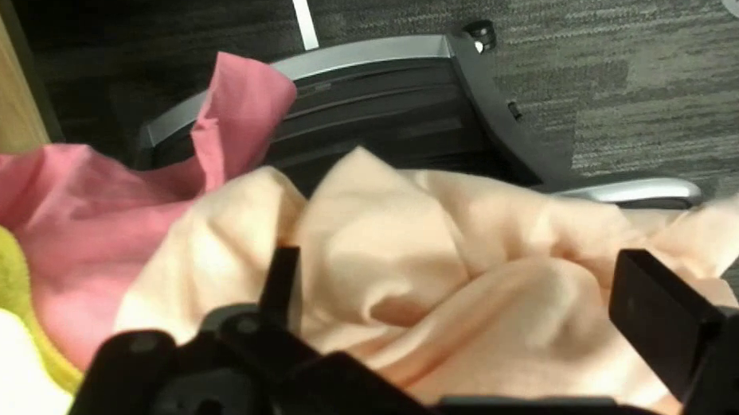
Could you estimate how much farther point (383, 102) is from the camera than point (518, 133) (centimetres)? Just the number.
Answer: 18.3
Roughly how far is point (102, 205) from point (490, 172) in the actual scene (centimetres)? Just the number.
Answer: 37.9
Give the depth of point (652, 27) relative to the camera. (in centimetres) Just the number.
Answer: 127.5
which of point (102, 205) and point (88, 301) does the camera see from farther away
Answer: point (102, 205)
does point (490, 172) sit closer to the lens than point (122, 398) does
Answer: no
How far from point (88, 301) is point (122, 398) (centimetres)? Just the number.
Answer: 15.1
Report the point-to-point distance between point (383, 102) and point (652, 27). (in centimetres) Just the number.
Answer: 86.1
